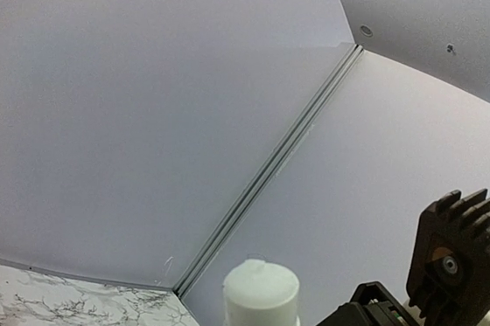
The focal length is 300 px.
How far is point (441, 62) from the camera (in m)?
1.72
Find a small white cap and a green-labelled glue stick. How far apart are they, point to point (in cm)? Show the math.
Small white cap: at (260, 290), depth ~ 6.2 cm
Green-labelled glue stick: at (262, 322), depth ~ 6.0 cm
Offset across the image ~ 0.7 cm
Depth offset = 6.2 - 6.0 = 0.2 cm
Total distance = sqrt(offset across the image**2 + depth offset**2) = sqrt(0.7**2 + 0.2**2) = 0.7 cm
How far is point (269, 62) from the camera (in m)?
0.66
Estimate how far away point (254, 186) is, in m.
0.84
